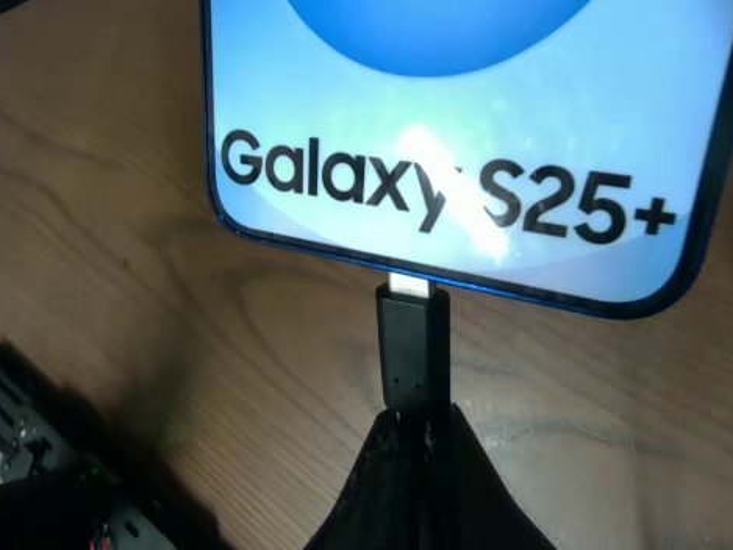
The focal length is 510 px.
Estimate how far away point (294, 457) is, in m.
0.329
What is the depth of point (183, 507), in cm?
36.3
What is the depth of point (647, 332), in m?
0.251
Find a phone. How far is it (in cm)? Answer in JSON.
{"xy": [471, 135], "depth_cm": 7.0}
